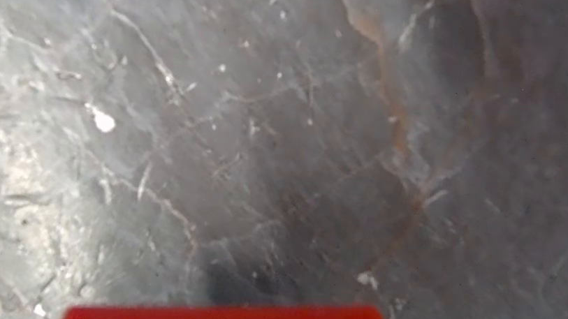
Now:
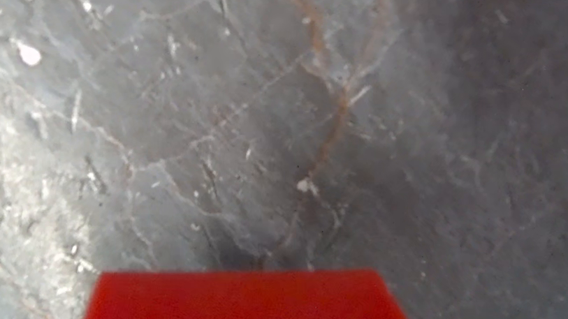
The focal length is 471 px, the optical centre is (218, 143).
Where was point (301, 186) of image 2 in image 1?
[361, 279]
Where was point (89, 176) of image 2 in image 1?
[149, 246]
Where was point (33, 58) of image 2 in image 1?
[107, 126]
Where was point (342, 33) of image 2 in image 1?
[426, 136]
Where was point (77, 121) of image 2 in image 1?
[143, 192]
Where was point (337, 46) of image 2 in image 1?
[420, 148]
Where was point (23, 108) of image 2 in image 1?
[90, 173]
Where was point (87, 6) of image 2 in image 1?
[170, 80]
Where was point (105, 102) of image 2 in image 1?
[175, 177]
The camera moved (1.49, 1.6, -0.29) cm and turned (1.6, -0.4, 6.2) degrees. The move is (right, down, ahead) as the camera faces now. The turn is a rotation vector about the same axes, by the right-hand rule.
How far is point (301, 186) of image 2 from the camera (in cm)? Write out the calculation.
Match in image 1: (361, 279)
Lens distortion: small, but non-square pixels can throw off triangulation
Depth by eye ≈ 9.4 cm
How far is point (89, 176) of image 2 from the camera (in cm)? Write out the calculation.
Match in image 1: (149, 246)
Lens distortion: small, but non-square pixels can throw off triangulation
Depth by eye ≈ 9.2 cm
